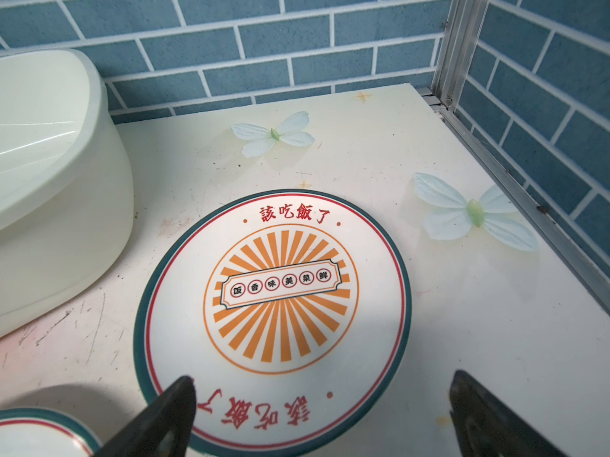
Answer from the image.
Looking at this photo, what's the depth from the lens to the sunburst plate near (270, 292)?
Close to 19.1 cm.
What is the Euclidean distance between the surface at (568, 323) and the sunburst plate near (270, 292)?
Estimated: 19.9 cm.
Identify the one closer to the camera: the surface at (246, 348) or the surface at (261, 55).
The closer one is the surface at (246, 348).
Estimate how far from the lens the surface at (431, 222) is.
Looks like 22.0 cm.
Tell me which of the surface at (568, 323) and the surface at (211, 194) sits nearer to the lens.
The surface at (568, 323) is closer to the camera.
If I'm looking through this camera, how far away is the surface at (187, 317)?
The depth is 18.4 cm.
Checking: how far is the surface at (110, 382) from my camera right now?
Depth: 16.5 cm.
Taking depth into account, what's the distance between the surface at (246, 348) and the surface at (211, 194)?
About 15.7 cm.
